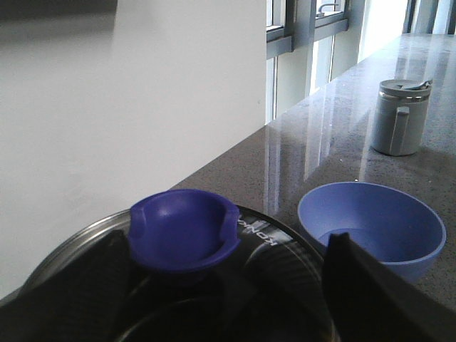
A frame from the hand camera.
Tell me how far into the scene the bowl at (182, 231) sits, measured from the camera.
Answer:
Roughly 18.1 centimeters.
Let's figure out how wide the bowl at (182, 231) is.
Answer:
Around 5.2 centimeters, I'd say.
